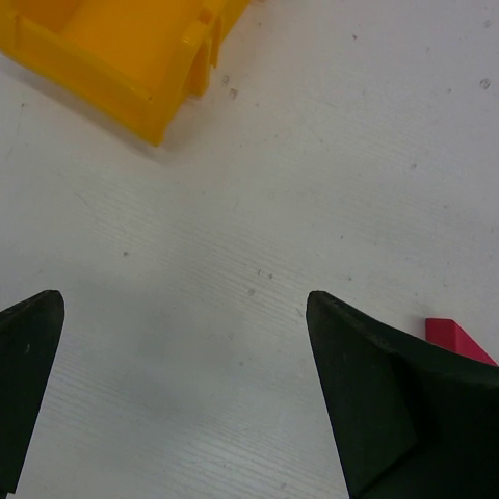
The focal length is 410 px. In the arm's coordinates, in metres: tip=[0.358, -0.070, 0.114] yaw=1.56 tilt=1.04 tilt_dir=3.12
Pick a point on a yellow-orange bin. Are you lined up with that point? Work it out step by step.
Yellow-orange bin: pixel (132, 56)
Going straight down, the gripper lands at: (185, 325)
Error right in the image ~ -0.039 m
Error up in the image ~ 0.184 m
Image right, in the arm's axes = (cos(yaw), sin(yaw)) = (cos(1.56), sin(1.56)) = (0.011, 1.000)
Image up, in the arm's axes = (-sin(yaw), cos(yaw)) = (-1.000, 0.011)
Move = error right * image right + error up * image up = -0.039 * (0.011, 1.000) + 0.184 * (-1.000, 0.011) = (-0.184, -0.037) m
Goal = tip + move = (0.358, -0.070) + (-0.184, -0.037) = (0.174, -0.107) m
Distance to move = sqrt((-0.184)**2 + (-0.037)**2) = 0.188 m
Lined up (within 0.02 m)? 0.188 >= 0.02, so no
